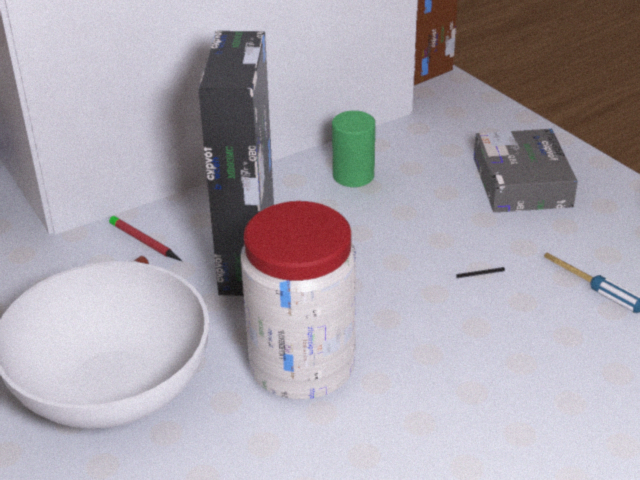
Relative to the camera, the box near (235, 145) sits at a depth of thirty inches.
The camera is separated from the cylinder near (353, 148) by thirty-seven inches.
From where the picture was taken, the pen near (143, 238) is about thirty-five inches away.
